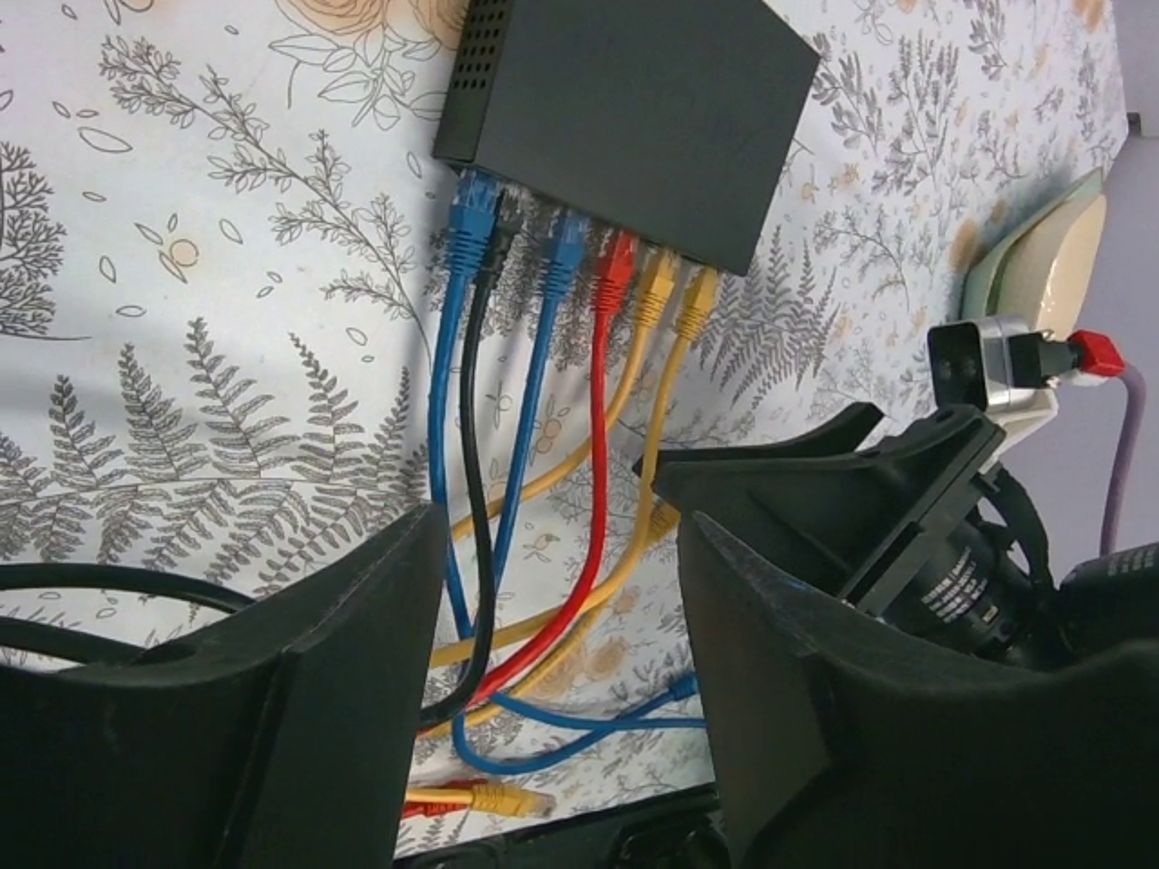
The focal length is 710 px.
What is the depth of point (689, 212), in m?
0.285
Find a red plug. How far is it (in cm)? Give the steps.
Position in the image: (618, 261)
Edges: (601, 311), (627, 232)
Span in pixels = sqrt((627 - 601)^2 + (311 - 232)^2) = 83 px
Physical span ≈ 3.2 cm
Distance = focal length * physical span / span in pixels = 710 * 3.2 / 83 = 27.4 cm
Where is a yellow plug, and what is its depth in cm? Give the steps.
Position in the image: (658, 281)
Edges: (650, 328), (663, 250)
Span in pixels = sqrt((663 - 650)^2 + (328 - 250)^2) = 79 px
Physical span ≈ 3.3 cm
Distance = focal length * physical span / span in pixels = 710 * 3.3 / 79 = 29.7 cm
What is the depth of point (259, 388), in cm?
22.4
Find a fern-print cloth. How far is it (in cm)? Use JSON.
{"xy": [227, 198], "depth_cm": 19.9}
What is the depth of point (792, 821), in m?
0.076
